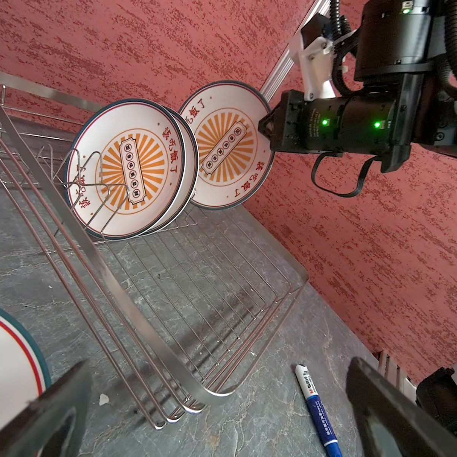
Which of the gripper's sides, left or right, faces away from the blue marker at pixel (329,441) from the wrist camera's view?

left

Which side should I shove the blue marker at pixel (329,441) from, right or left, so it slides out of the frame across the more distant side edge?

right

